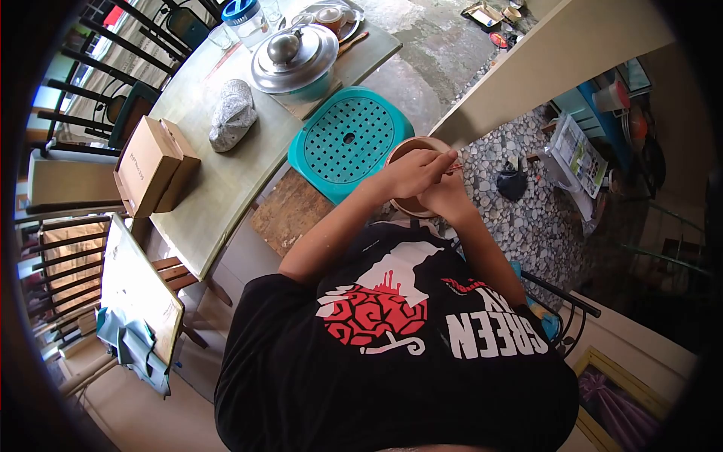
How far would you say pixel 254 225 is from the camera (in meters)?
1.09

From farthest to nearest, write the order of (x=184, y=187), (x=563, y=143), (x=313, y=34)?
(x=563, y=143), (x=184, y=187), (x=313, y=34)

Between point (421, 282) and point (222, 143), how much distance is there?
688mm

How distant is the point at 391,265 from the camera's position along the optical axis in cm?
32.3

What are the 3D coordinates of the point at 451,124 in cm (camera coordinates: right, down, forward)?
(32.6, -38.2, 83.2)

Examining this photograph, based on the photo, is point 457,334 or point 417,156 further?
point 417,156

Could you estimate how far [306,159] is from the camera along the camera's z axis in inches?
23.07

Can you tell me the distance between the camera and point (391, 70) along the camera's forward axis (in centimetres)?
142.8

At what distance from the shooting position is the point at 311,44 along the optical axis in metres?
0.47

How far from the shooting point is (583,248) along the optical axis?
5.275 feet

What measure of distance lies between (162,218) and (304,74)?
81.5cm

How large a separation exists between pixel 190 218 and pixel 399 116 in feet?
2.66

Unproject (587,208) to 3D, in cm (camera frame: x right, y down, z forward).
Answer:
(172.3, -9.2, 122.5)

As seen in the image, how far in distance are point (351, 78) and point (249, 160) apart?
1.411ft

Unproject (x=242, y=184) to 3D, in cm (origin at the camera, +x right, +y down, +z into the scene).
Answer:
(-41.8, -11.8, 66.7)

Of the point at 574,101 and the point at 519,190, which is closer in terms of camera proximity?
the point at 574,101

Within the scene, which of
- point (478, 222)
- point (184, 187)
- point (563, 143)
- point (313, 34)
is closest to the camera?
point (478, 222)

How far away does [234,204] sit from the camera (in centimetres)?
67.4

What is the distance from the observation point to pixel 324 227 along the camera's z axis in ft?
1.10

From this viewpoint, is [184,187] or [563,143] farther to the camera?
[563,143]

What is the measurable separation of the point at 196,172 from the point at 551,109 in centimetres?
262.8

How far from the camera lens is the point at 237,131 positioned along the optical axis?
58.4cm

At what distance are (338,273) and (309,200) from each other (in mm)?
846
